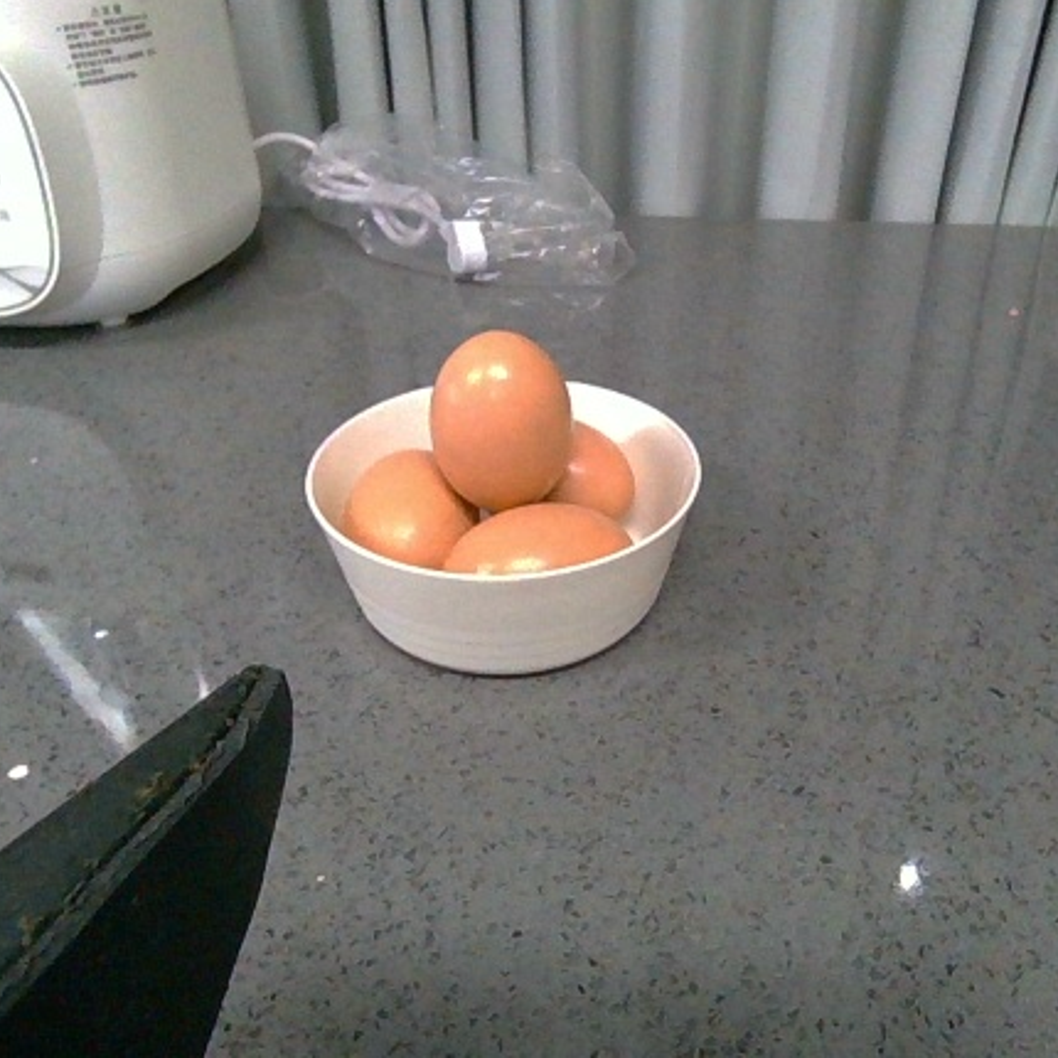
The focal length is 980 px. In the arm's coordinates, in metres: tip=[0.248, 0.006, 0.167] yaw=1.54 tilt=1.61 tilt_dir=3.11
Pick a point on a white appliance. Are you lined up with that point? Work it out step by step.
White appliance: at (30, 134)
Going straight down, the gripper lands: below the picture
Offset right in the picture ≈ -0.249 m
Offset up in the picture ≈ 0.361 m
Picture right, in the arm's axes = (cos(yaw), sin(yaw)) = (cos(1.54), sin(1.54)) = (0.031, 1.000)
Picture up, in the arm's axes = (-sin(yaw), cos(yaw)) = (-1.000, 0.031)
Move = offset right × picture right + offset up × picture up = -0.249 × (0.031, 1.000) + 0.361 × (-1.000, 0.031) = (-0.369, -0.238) m
Goal = tip + move = (0.248, 0.006) + (-0.369, -0.238) = (-0.121, -0.232) m
Length of the move = √((-0.369)² + (-0.238)²) = 0.439 m
Lined up (within 0.02 m)? 0.439 ≥ 0.02, so no
